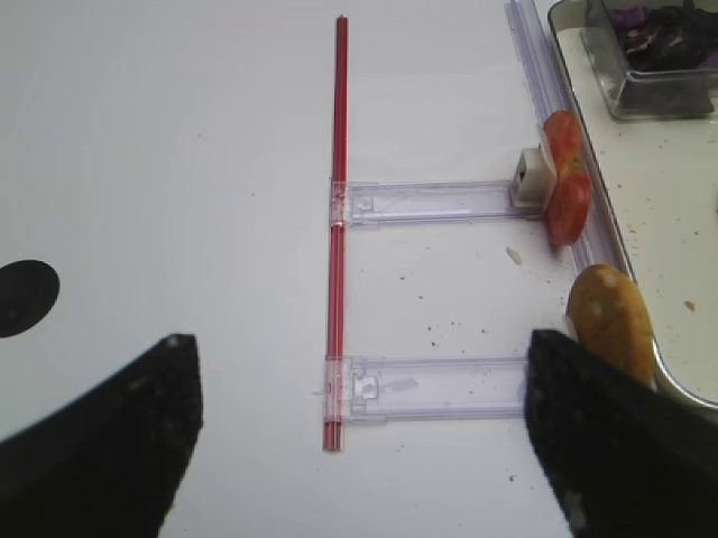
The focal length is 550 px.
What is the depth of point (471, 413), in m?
0.32
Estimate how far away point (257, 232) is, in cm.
40.0
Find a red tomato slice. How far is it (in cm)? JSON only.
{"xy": [567, 212], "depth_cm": 34.6}
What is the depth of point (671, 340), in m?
0.34
